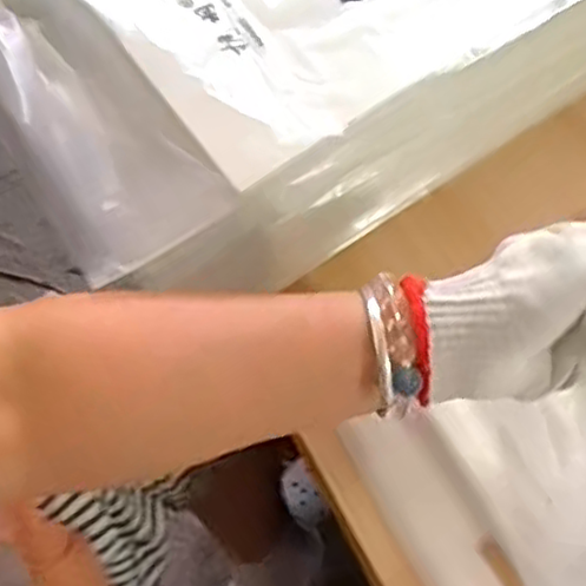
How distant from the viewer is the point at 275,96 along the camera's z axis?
1.228 feet

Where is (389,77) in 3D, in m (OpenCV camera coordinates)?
(0.048, -0.107, 0.382)

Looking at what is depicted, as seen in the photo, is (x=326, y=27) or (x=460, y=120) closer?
(x=326, y=27)

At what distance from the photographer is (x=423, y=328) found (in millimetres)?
352

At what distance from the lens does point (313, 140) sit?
1.215ft

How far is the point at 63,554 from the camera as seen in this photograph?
0.509m

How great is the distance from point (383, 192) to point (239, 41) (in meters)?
0.152

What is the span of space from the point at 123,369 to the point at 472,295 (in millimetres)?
152

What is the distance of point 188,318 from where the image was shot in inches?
13.65

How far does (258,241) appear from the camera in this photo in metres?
0.429

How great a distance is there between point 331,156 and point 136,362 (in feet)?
0.472

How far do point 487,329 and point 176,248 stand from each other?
14.3 centimetres

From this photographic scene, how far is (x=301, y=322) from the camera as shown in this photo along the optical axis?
0.353m

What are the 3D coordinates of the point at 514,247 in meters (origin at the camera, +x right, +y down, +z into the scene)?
(0.102, -0.022, 0.360)

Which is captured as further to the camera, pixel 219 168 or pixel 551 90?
pixel 551 90

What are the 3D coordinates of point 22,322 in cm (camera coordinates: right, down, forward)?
(-11.1, 1.1, 34.1)

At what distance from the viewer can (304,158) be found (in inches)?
14.97

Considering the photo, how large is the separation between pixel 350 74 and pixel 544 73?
17.5 centimetres

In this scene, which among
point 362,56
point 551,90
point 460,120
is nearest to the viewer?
point 362,56

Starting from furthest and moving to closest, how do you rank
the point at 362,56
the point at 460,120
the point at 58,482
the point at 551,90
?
the point at 551,90
the point at 460,120
the point at 362,56
the point at 58,482

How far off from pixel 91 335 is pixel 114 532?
249mm

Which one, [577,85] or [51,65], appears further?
[577,85]

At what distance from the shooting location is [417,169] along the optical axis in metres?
0.500
